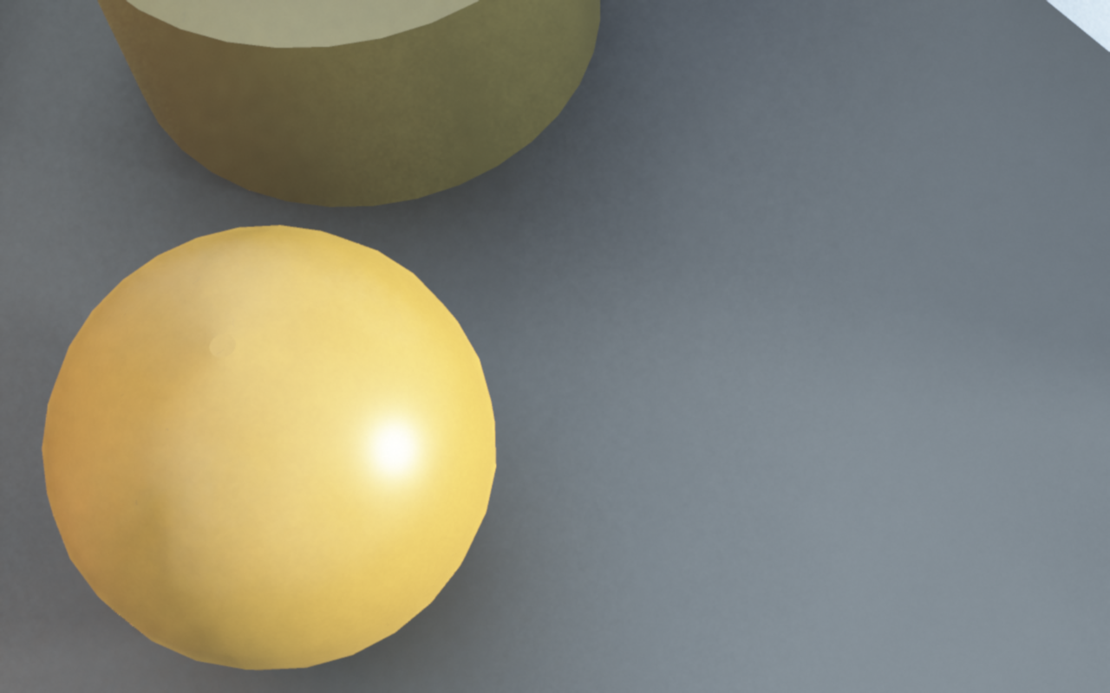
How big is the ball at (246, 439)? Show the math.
Real size ≈ 6.3 cm
Edge pixels: (60, 370), (478, 527)
Size in pixels = √((478 - 60)² + (527 - 370)²) = 447 px
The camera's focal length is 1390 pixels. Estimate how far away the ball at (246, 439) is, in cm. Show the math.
Distance from the camera = focal length × real size / size in pixels = 1390 × 6.3 / 447 = 19.6 cm
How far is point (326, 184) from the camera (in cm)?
26.4
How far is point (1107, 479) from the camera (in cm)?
24.0
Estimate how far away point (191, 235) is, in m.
0.27
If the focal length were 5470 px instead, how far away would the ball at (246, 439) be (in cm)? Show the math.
Distance from the camera = focal length × real size / size in pixels = 5470 × 6.3 / 447 = 77.1 cm
